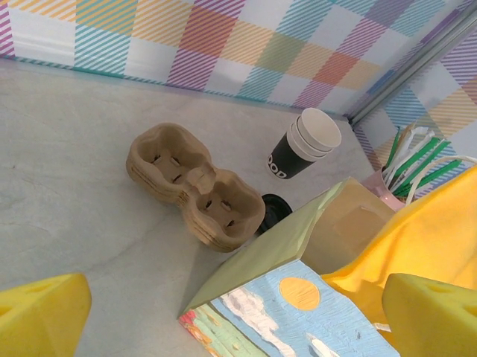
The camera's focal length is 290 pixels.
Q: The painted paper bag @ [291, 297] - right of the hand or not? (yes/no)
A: yes
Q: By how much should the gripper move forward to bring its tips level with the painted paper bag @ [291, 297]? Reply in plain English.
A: The remaining forward travel before the fingers are even with the painted paper bag @ [291, 297] is 3.4 inches.
